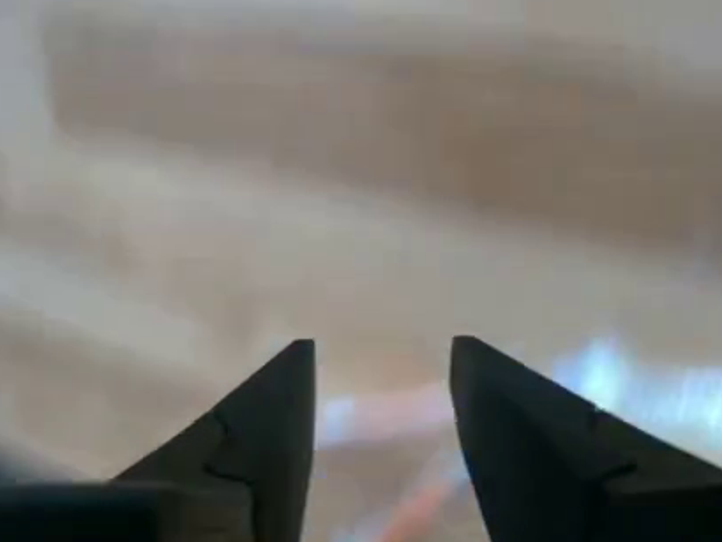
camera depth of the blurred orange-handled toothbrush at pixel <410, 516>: 8.3in.
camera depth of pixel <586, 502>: 2.4in.
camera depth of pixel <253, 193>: 6.7in.
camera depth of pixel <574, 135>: 5.3in.
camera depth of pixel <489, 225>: 5.9in.
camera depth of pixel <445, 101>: 5.5in.
